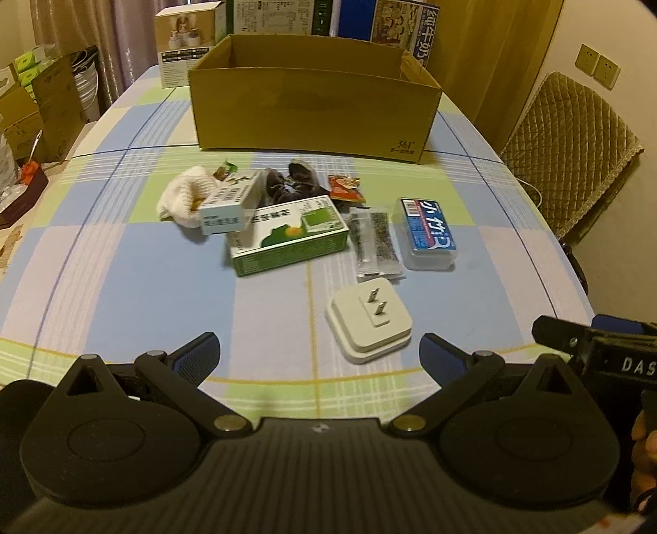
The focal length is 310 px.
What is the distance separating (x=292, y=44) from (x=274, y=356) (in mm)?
521

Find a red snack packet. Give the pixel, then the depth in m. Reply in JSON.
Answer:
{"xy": [345, 187], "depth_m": 0.355}

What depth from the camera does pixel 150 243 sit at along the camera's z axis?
0.303 metres

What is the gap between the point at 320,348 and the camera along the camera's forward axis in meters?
0.254

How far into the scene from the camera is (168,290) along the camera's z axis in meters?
0.271

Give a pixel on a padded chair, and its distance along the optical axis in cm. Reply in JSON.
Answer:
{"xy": [570, 156], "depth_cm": 63.8}

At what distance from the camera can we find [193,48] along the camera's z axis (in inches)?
19.27

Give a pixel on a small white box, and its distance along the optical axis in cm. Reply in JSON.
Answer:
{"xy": [230, 203], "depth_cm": 24.7}

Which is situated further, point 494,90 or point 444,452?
point 494,90

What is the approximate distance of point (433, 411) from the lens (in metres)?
0.063

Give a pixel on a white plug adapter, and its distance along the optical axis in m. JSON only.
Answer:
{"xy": [368, 324], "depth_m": 0.241}

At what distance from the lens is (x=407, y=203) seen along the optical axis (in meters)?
0.336

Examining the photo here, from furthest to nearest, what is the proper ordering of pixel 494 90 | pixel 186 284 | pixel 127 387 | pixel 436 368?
pixel 494 90
pixel 186 284
pixel 436 368
pixel 127 387

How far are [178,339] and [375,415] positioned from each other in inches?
7.04

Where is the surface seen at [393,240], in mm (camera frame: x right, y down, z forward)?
(83, -23, 341)

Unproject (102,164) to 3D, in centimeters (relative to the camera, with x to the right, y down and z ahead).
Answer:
(-35.3, -15.6, 38.6)

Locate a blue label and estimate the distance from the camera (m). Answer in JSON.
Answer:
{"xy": [427, 234], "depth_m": 0.307}

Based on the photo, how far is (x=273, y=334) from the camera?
25.8 centimetres

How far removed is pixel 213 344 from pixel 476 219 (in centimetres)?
37.7

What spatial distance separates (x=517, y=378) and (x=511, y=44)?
108.9 cm

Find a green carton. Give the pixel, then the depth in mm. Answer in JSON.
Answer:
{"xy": [285, 234], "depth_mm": 288}

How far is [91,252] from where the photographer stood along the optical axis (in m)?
0.285
